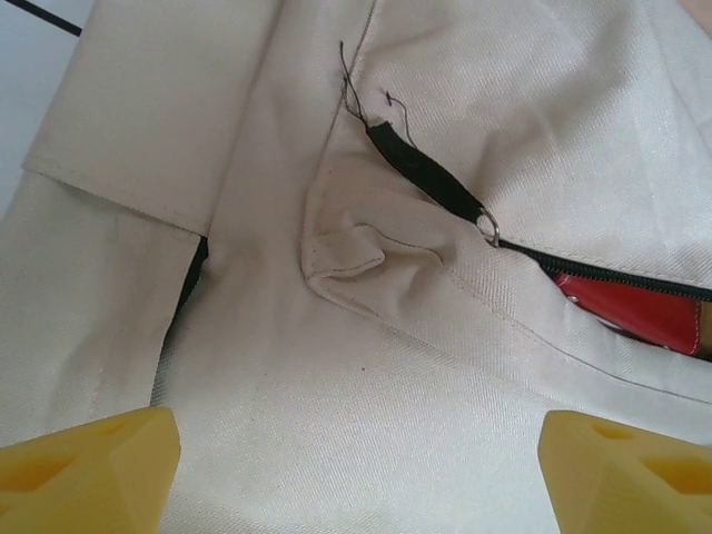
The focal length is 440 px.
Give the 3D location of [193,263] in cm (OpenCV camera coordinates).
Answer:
(-6.5, -0.3, 17.7)

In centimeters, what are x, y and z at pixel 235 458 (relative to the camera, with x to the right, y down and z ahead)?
(-4.5, 7.1, 16.5)

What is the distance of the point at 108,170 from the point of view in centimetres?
16.7

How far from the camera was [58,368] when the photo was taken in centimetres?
15.2

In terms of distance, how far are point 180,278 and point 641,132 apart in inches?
6.82

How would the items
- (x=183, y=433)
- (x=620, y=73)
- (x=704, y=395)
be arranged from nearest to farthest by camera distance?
1. (x=620, y=73)
2. (x=183, y=433)
3. (x=704, y=395)

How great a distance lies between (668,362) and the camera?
198mm

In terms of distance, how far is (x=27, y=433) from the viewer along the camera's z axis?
5.73 inches

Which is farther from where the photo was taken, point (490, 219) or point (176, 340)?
point (176, 340)

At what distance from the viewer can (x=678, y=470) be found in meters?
0.071

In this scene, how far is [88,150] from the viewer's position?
0.165 m

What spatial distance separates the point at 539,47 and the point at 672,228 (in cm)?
8.0

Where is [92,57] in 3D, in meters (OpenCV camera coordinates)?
(-0.102, -0.083, 0.170)

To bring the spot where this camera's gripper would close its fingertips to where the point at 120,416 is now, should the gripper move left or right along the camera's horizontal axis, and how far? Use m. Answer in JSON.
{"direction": "left", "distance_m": 0.047}

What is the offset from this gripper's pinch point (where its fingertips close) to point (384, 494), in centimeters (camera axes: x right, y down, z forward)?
(1.0, 5.3, 7.6)

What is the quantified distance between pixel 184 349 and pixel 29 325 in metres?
0.051

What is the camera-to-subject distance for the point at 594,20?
0.472ft

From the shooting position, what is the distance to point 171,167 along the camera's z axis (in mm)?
178

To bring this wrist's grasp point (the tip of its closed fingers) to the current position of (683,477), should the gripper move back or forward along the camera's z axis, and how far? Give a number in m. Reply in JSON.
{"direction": "back", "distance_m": 0.022}

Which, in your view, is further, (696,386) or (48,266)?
(696,386)

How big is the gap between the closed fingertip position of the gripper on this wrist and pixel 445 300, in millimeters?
66

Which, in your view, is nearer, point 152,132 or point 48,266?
point 48,266

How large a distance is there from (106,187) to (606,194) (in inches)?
7.14

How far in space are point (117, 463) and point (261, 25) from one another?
19.7 centimetres

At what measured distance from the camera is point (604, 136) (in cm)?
14.2

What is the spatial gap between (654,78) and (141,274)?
0.629 ft

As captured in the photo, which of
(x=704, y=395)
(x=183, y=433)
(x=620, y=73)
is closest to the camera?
(x=620, y=73)
